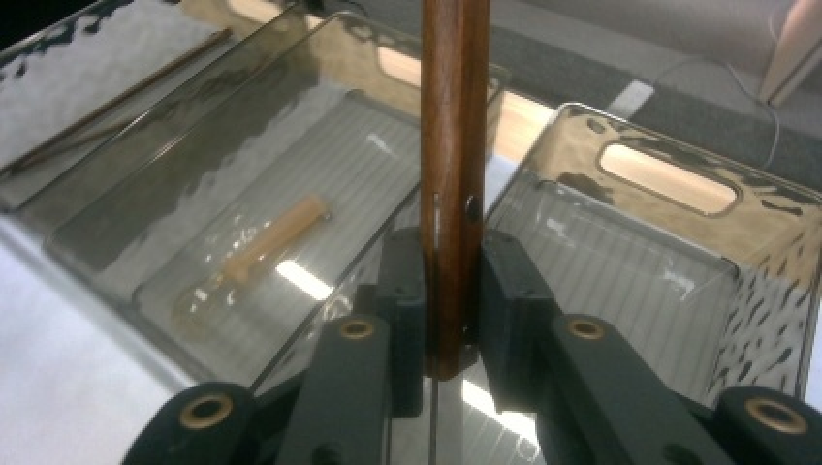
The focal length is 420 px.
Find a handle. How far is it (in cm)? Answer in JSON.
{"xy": [285, 227], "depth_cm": 29.8}
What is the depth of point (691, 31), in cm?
154.5
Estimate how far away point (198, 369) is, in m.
0.26
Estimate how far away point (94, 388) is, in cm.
25.8
